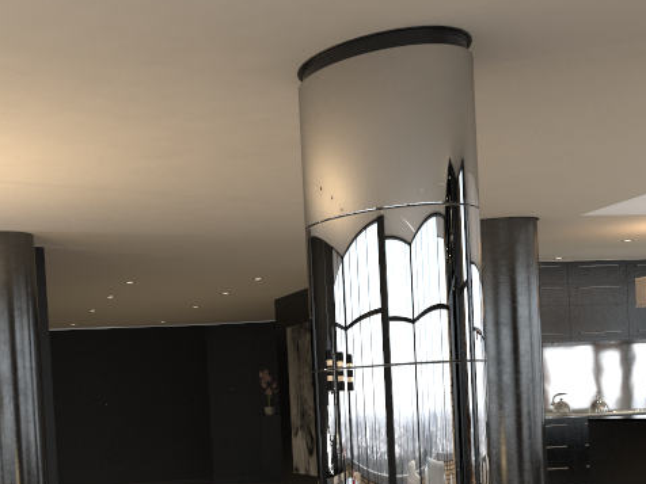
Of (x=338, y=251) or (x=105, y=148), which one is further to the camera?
(x=105, y=148)

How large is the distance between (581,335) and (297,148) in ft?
24.1

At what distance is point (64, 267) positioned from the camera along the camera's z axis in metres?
11.4

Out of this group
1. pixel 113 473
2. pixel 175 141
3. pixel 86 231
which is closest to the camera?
pixel 175 141

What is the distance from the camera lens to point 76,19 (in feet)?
14.3

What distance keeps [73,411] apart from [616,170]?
527 inches

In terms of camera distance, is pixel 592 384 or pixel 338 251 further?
pixel 592 384

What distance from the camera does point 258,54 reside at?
16.1 feet

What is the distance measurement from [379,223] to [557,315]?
889 cm

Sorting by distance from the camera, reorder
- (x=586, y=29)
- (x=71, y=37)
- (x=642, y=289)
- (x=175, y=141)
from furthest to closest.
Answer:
1. (x=642, y=289)
2. (x=175, y=141)
3. (x=586, y=29)
4. (x=71, y=37)

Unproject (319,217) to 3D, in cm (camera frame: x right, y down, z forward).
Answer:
(-1, -9, 491)

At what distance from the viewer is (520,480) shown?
9503mm

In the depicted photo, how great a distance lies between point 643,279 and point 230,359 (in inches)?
418

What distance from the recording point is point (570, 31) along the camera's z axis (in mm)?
4888

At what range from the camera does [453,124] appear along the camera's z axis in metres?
4.67

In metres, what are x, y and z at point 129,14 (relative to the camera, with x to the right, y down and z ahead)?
(-0.67, -0.78, 4.33)

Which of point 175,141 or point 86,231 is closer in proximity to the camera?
point 175,141

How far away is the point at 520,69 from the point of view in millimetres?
5391

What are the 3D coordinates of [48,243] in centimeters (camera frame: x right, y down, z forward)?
(-221, 1, 972)

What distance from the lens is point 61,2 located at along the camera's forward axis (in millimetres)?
4165

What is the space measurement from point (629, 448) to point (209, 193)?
4.65 metres

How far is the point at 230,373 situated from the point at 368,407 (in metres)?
15.9

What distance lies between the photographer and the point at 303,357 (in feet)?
48.5
